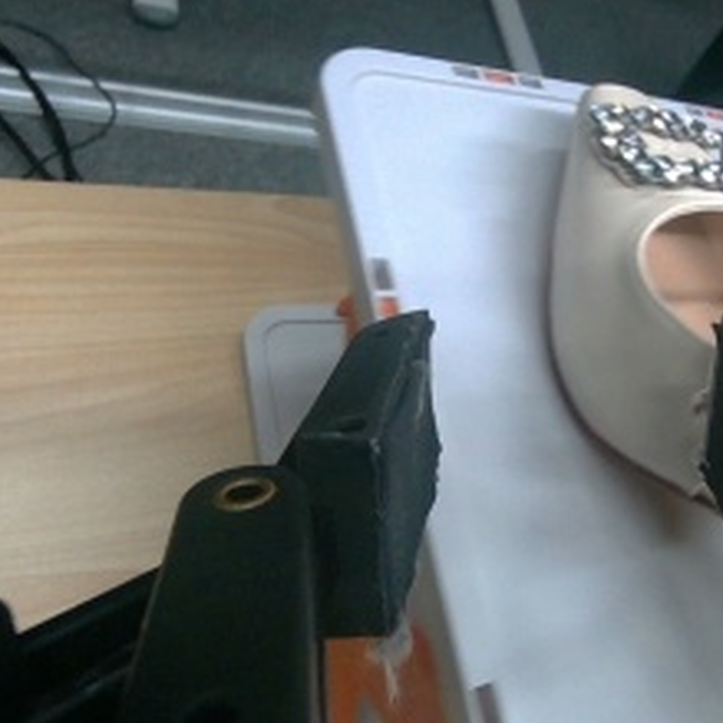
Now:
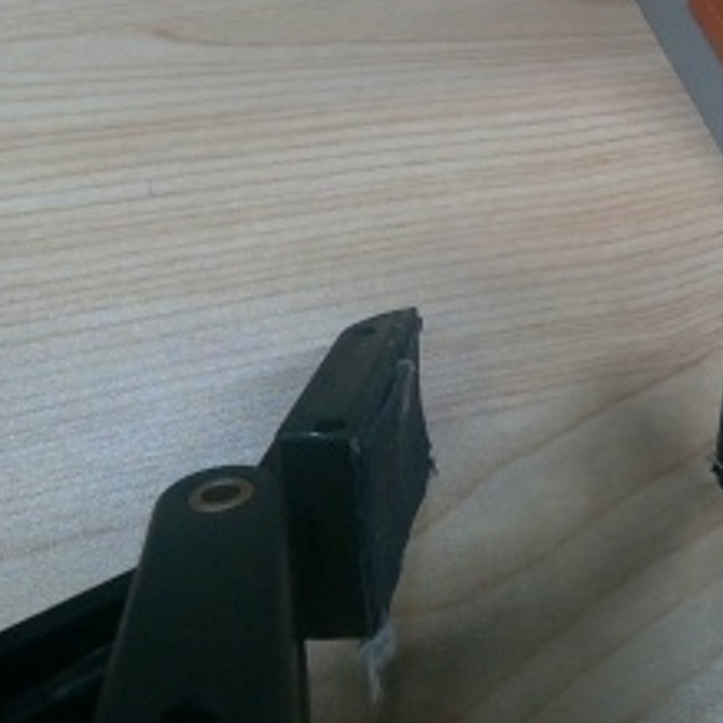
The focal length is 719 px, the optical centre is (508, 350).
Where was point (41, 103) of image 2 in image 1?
out of view
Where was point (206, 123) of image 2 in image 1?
out of view
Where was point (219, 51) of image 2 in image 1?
out of view
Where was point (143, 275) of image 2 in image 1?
out of view
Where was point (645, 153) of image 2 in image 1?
out of view
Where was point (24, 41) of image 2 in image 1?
out of view
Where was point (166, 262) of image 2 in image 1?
out of view
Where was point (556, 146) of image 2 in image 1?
out of view
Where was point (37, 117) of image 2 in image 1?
out of view
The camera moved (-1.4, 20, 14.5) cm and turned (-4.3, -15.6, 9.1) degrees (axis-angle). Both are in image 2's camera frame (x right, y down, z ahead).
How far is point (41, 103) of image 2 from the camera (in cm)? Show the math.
In image 1: out of view, so can't triangulate
Depth ≈ 12.9 cm
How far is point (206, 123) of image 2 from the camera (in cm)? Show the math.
In image 1: out of view, so can't triangulate
Depth ≈ 13.2 cm
